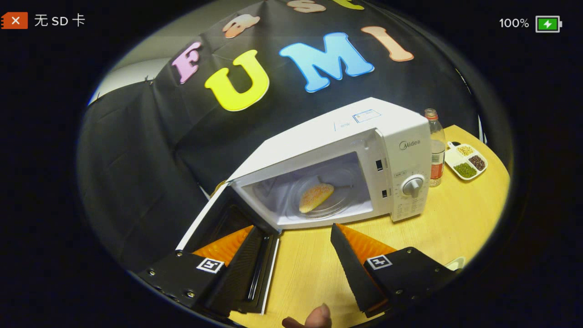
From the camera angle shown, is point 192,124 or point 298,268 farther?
point 192,124

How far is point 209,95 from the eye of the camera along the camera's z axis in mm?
578

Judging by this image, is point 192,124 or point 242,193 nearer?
point 242,193

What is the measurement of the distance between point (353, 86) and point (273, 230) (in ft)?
2.130

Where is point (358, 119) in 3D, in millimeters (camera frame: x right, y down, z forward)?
(126, -104, 243)

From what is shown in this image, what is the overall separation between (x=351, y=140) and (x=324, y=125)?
147 mm

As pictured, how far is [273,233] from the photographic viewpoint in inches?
14.29

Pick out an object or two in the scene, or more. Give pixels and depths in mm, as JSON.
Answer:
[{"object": "microwave oven", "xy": [355, 150], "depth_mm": 207}, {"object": "food", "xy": [315, 196], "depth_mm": 403}]

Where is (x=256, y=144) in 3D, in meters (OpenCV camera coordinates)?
(-0.177, -0.127, 0.683)

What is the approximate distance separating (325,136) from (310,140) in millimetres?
34

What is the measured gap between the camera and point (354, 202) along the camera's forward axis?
32.8 cm

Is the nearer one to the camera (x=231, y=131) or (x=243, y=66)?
(x=243, y=66)

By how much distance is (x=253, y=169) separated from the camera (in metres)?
0.291

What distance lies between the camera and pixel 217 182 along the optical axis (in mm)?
784

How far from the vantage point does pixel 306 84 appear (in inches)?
19.66

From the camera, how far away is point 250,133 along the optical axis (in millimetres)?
658

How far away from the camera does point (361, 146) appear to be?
200mm

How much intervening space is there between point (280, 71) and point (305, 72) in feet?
0.344
